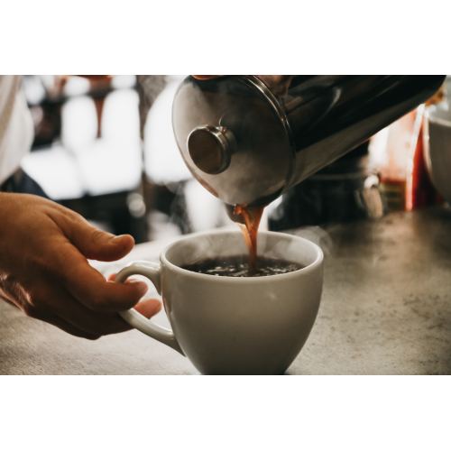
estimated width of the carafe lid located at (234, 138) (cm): 9
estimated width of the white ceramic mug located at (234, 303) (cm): 13
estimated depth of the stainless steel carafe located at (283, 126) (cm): 55
